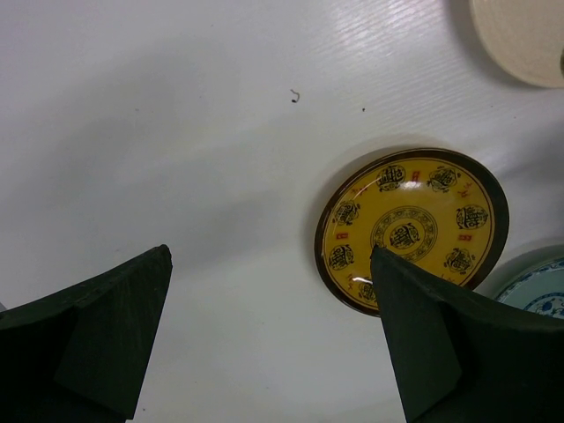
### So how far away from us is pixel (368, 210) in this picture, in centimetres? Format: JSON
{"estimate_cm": 27.1}

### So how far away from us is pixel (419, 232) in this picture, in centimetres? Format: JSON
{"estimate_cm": 28.1}

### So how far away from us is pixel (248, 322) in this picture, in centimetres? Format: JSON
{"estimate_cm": 32.0}

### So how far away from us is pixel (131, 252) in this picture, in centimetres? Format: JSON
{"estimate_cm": 28.7}

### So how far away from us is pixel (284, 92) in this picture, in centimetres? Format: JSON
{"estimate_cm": 23.7}

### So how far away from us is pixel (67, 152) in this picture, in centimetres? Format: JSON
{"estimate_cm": 25.1}

